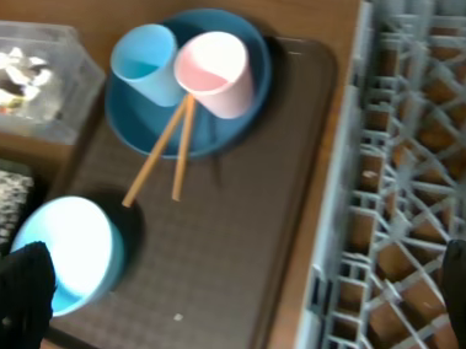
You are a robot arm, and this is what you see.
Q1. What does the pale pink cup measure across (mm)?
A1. 95 mm.

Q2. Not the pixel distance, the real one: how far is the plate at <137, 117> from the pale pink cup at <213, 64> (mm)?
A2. 132 mm.

